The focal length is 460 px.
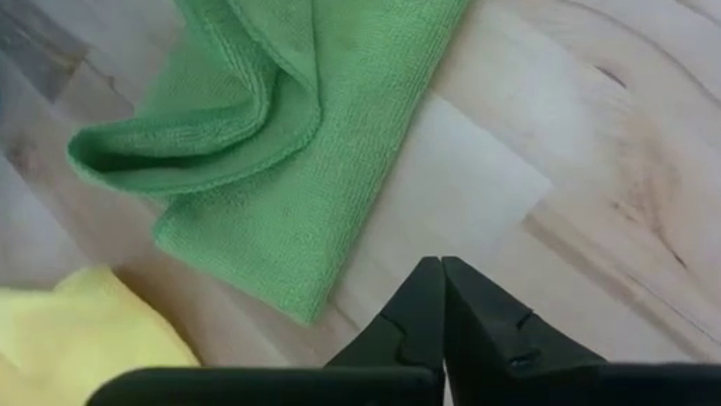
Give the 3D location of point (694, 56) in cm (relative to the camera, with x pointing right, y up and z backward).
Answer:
(12.1, 5.3, -15.4)

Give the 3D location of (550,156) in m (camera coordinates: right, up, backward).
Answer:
(0.074, 0.018, -0.171)

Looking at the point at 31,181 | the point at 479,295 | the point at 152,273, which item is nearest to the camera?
the point at 479,295

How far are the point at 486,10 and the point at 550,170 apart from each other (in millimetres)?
71

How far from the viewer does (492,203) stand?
0.584 feet

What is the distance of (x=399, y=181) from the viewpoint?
0.192 metres

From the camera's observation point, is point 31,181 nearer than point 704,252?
No

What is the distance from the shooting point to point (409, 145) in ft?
0.627

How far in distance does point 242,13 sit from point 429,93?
0.081m

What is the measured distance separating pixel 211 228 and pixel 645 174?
174 millimetres

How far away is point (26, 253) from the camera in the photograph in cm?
26.6

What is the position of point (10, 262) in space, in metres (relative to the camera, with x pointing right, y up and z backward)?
(-0.196, -0.033, -0.270)

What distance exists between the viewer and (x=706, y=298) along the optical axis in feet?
0.493

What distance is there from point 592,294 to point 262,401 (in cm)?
15.9

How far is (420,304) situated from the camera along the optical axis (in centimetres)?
7.8

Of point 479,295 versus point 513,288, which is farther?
point 513,288

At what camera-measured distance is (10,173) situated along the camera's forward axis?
0.273 meters

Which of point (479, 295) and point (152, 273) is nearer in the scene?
point (479, 295)

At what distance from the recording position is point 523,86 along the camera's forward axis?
6.91 inches

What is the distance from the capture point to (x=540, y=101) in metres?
0.173

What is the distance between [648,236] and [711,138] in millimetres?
41

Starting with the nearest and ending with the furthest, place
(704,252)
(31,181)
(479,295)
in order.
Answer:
(479,295), (704,252), (31,181)

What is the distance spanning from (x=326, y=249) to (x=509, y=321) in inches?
4.77
